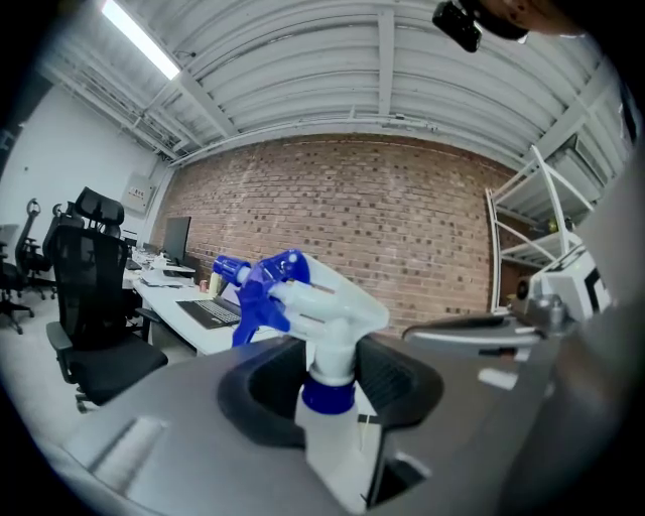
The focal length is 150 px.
### Need the closer of point (207, 137) and point (459, 308) to the camera.
Point (459, 308)

### Who's closer to the camera, point (441, 260) or point (201, 149)?
Point (441, 260)

### Could you estimate how far point (281, 196) is from the camera?
1268mm

### How far off is point (342, 222) from whoever took this picture?
1113mm

